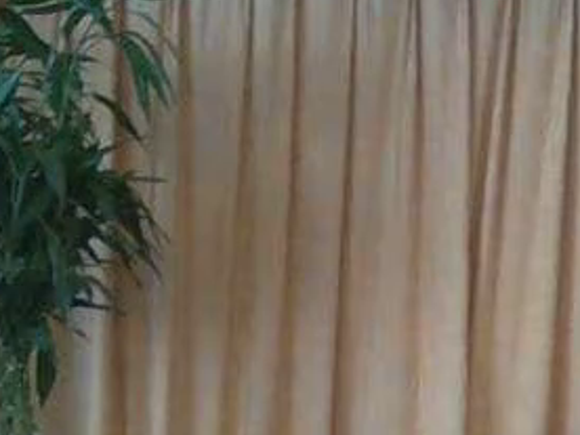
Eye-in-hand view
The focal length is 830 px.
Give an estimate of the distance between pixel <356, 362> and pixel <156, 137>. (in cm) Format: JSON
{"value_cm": 92}
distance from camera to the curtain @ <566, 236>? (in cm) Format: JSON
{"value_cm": 246}
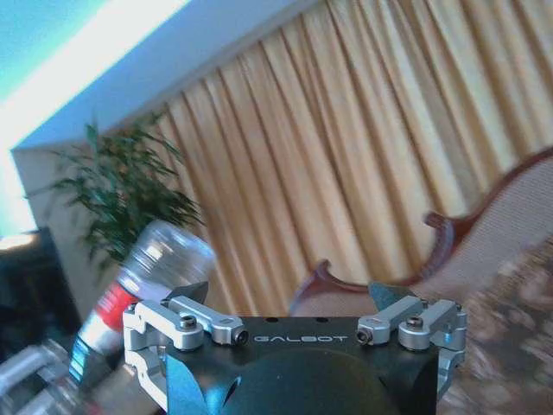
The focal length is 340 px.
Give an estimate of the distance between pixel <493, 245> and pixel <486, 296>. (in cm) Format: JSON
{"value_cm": 25}
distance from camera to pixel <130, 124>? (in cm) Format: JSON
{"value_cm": 277}
